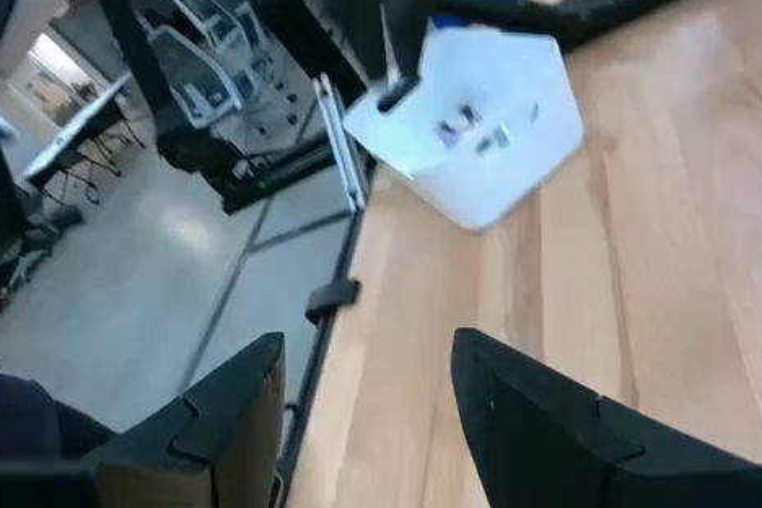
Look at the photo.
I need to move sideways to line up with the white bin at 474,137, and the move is 10.0 cm right.
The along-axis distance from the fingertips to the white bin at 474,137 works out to 28.2 cm.
